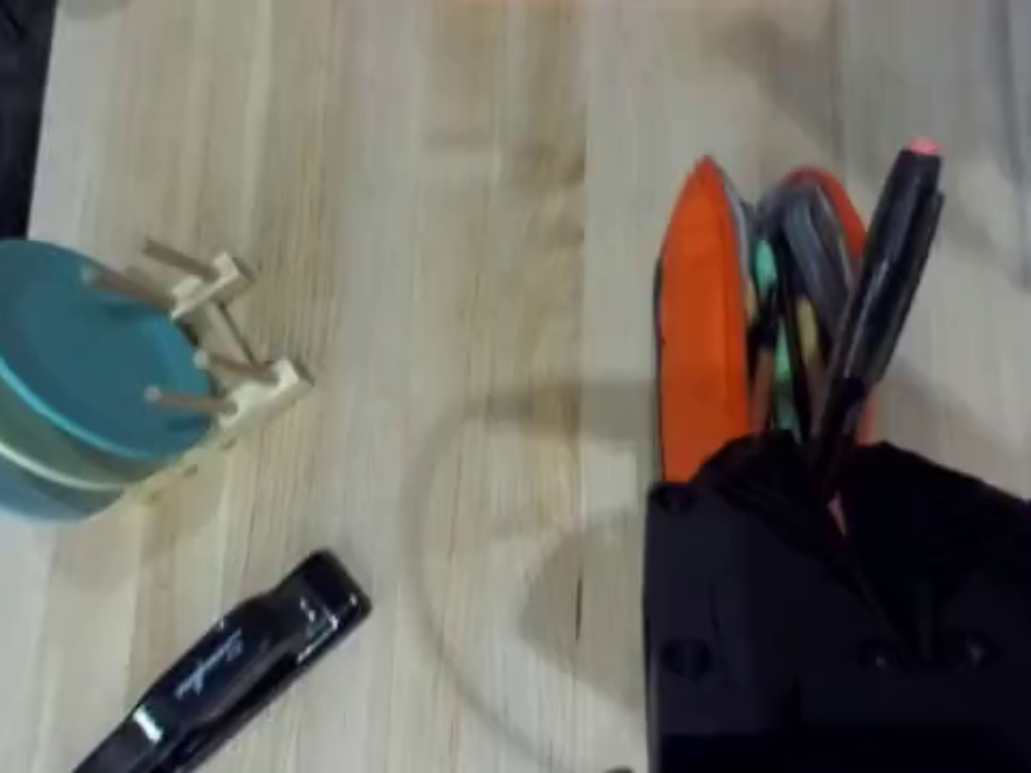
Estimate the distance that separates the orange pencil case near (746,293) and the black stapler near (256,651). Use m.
0.254 m

